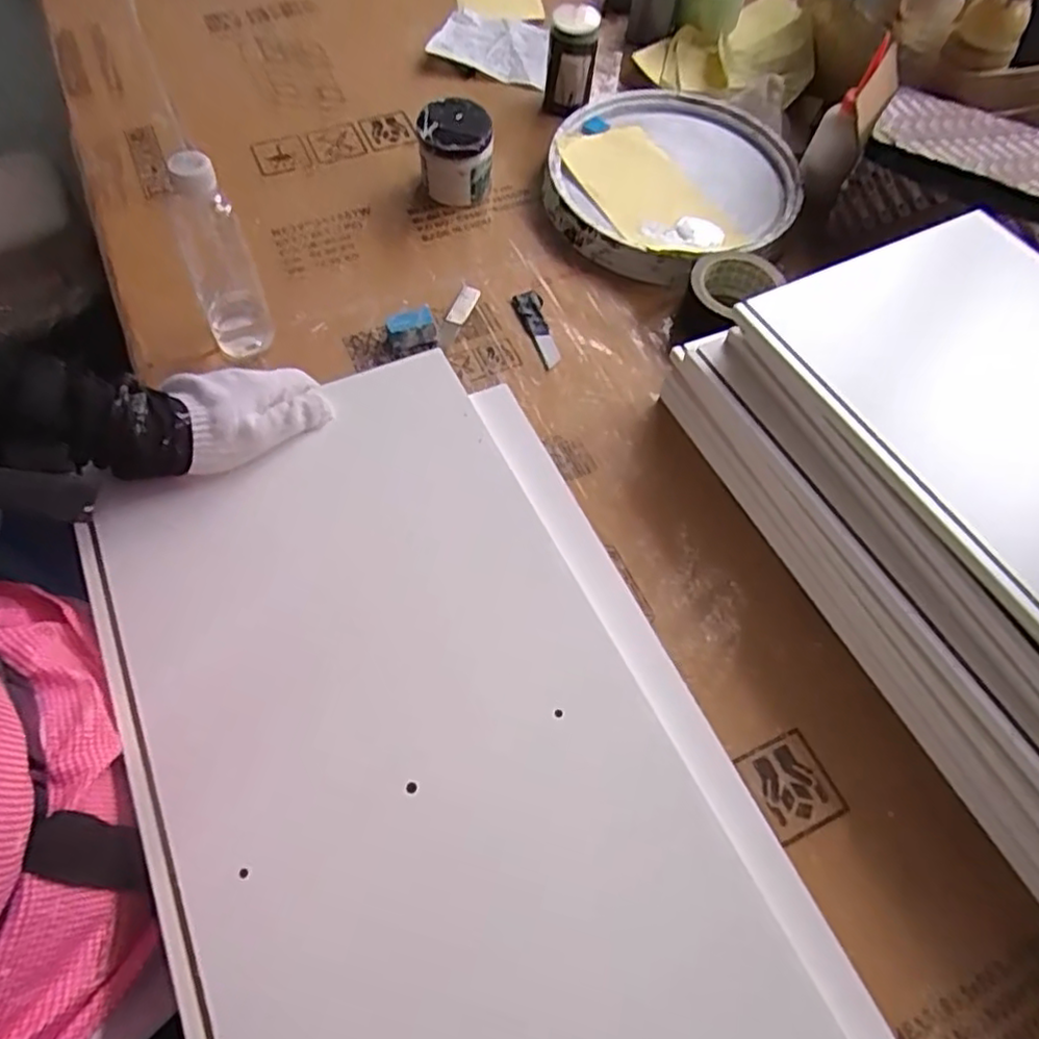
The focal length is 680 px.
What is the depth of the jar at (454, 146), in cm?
76.0
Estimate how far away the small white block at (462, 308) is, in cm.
71.5
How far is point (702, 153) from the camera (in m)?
0.760
